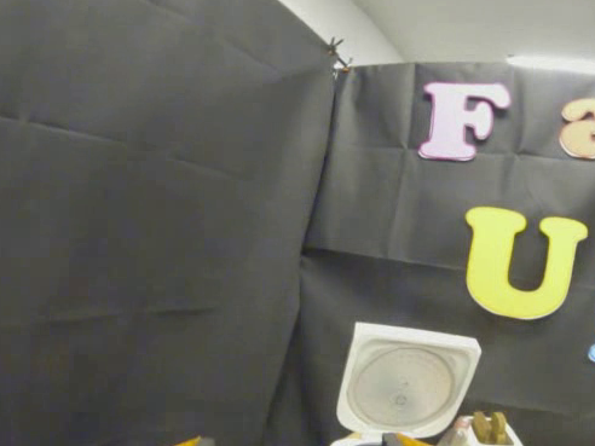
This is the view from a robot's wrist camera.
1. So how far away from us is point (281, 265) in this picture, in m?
1.256 meters
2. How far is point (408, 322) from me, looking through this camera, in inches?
43.3 inches
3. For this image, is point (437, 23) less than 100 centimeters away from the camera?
no
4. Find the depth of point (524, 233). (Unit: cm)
99.6 centimeters
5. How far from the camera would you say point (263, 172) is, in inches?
46.8 inches
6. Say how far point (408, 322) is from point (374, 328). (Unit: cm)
47.5 centimeters
